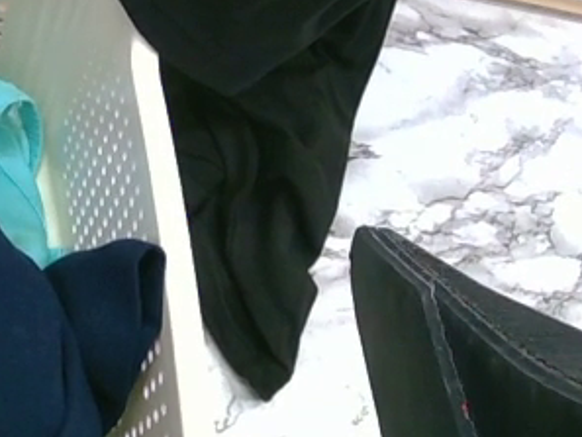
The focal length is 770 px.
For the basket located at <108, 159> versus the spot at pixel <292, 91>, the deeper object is the spot at pixel <292, 91>.
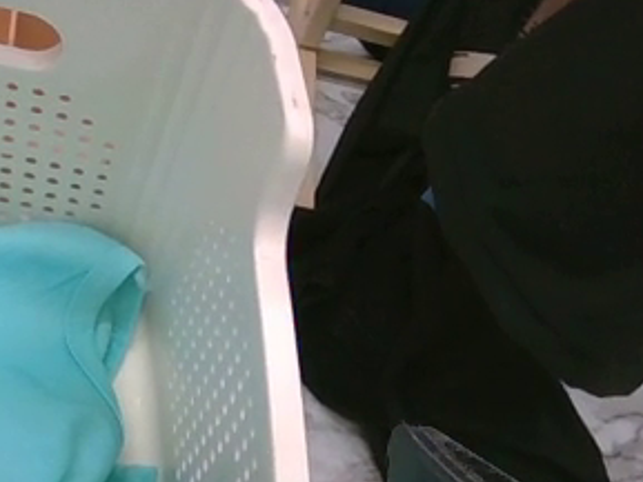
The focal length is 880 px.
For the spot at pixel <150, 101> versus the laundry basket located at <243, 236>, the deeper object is the spot at pixel <150, 101>.
